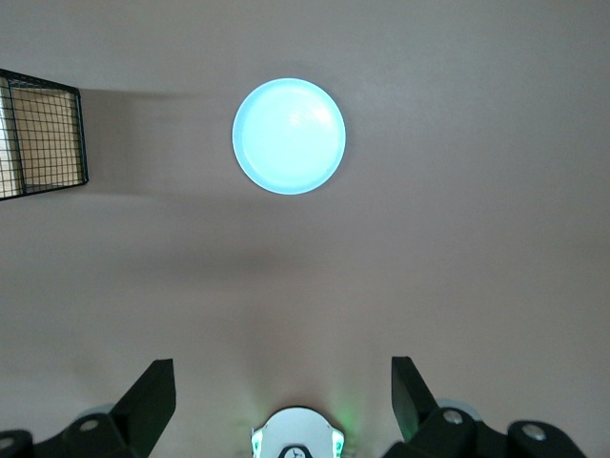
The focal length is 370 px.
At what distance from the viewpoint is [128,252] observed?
0.674 metres

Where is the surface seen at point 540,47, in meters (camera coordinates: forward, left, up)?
(0.580, -0.371, 0.291)

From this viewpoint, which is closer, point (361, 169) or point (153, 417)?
point (153, 417)

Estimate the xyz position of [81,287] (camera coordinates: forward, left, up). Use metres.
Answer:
(0.692, 0.427, -0.108)

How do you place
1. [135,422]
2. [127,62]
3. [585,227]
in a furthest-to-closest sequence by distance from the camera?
1. [585,227]
2. [127,62]
3. [135,422]

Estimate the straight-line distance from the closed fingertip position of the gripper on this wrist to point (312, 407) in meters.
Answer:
0.655

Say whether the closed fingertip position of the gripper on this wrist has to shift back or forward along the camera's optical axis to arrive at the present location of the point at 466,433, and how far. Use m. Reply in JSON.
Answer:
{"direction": "back", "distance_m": 0.066}

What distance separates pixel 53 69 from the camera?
60.0 centimetres

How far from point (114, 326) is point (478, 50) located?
811mm

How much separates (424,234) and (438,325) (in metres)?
0.184

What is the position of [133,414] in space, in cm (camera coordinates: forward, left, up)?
(11.5, 5.4, -5.8)

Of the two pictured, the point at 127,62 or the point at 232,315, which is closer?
the point at 127,62

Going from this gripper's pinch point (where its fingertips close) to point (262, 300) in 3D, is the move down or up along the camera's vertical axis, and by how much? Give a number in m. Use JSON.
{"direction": "down", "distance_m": 0.070}

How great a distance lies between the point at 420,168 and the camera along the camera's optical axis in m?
0.629

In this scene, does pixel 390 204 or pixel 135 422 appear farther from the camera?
pixel 390 204

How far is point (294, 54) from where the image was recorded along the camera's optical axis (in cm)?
59.1

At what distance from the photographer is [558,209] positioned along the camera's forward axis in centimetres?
64.1

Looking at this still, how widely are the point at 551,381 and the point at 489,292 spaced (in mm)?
237

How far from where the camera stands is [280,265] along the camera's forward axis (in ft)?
2.214

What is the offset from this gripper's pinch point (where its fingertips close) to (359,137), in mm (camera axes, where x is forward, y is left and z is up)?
(456, -99, 215)

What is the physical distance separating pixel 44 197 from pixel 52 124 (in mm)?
150

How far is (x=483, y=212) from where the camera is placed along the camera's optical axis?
64.5 cm

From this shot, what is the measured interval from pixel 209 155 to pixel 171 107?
0.323 ft

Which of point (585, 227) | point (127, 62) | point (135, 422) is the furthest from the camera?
point (585, 227)

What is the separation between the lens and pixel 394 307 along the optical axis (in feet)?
2.265

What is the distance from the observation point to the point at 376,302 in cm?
68.9

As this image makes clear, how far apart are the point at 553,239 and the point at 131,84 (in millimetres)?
776
